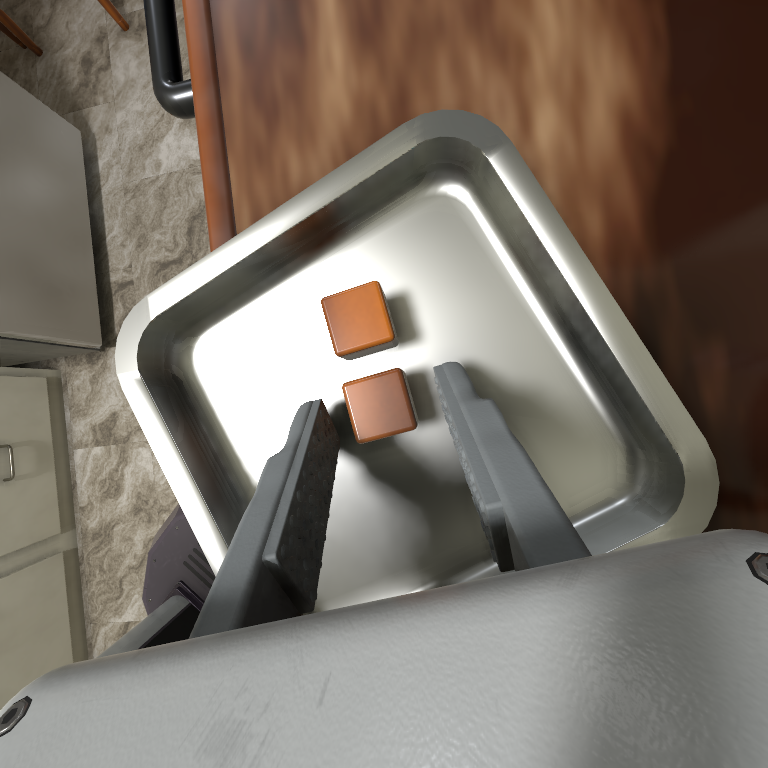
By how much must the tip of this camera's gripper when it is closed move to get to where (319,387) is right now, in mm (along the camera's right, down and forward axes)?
(-29, -2, 4)

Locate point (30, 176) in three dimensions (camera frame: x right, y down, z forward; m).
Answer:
(-1.018, -0.597, 0.971)

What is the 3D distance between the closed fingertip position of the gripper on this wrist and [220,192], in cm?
12.3

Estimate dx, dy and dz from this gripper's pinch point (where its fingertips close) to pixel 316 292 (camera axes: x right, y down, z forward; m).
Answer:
(-0.030, -0.045, 0.005)

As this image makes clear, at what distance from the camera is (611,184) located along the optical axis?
0.138 metres

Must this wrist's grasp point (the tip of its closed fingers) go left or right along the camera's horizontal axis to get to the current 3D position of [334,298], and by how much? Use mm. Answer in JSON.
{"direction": "left", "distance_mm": 19}

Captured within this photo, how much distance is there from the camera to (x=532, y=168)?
0.142 metres

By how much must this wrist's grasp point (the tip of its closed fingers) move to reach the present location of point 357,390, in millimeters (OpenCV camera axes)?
(-10, -1, -21)

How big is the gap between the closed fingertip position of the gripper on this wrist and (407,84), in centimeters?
13.7

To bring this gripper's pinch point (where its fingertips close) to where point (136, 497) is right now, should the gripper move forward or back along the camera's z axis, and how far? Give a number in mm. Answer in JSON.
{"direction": "forward", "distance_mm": 1022}

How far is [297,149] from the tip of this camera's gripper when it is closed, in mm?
119

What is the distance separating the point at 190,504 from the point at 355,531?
6.7 centimetres

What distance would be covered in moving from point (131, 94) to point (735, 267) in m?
1.785

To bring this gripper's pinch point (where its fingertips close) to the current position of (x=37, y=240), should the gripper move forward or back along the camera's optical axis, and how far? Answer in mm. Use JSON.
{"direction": "forward", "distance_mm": 821}

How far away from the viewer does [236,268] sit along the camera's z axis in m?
0.134

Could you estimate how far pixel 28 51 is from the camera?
125.9 centimetres

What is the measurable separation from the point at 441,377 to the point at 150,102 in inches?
66.37

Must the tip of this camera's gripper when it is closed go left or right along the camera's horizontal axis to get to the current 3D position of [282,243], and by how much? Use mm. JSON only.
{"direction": "left", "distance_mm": 40}

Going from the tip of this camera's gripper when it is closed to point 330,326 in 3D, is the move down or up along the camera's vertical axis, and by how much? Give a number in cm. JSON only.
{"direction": "up", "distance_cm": 2.6}

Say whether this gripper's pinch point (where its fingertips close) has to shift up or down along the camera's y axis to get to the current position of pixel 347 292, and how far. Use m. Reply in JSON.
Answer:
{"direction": "up", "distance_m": 0.038}
